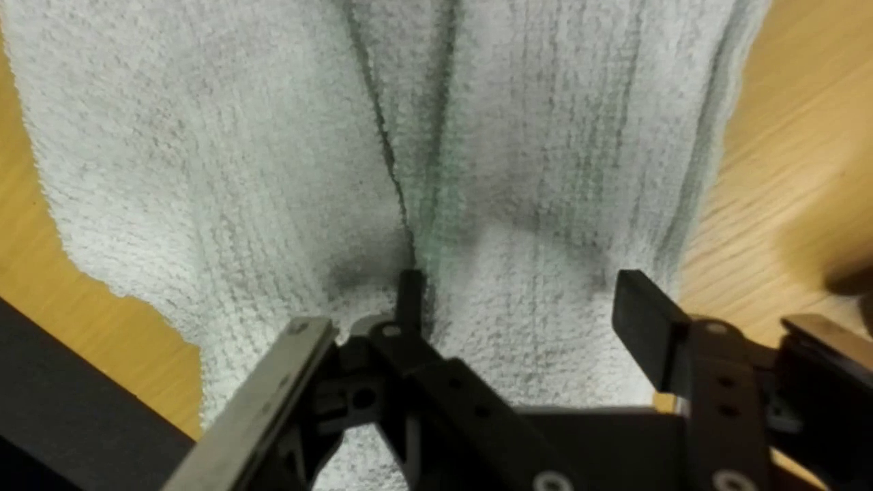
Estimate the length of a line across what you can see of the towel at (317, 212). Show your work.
Real size ≈ 22.0 cm
Edges: (51, 212), (696, 212)
Apparent size = 696 - 51 = 645 px
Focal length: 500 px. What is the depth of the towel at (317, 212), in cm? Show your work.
Distance from the camera = focal length · real size / apparent size = 500 · 22.0 / 645 = 17.1 cm
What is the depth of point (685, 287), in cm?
18.4
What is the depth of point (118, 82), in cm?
15.6
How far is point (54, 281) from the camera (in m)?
0.205
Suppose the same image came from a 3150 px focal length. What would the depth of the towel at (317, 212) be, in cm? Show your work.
Distance from the camera = focal length · real size / apparent size = 3150 · 22.0 / 645 = 107.4 cm
